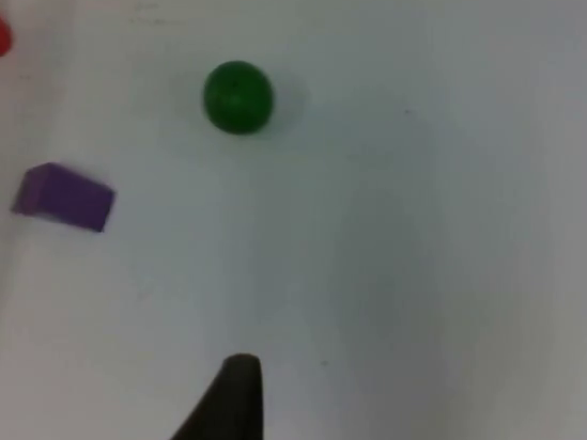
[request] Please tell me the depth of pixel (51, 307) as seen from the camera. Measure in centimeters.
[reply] 38.3
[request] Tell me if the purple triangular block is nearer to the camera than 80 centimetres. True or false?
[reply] true
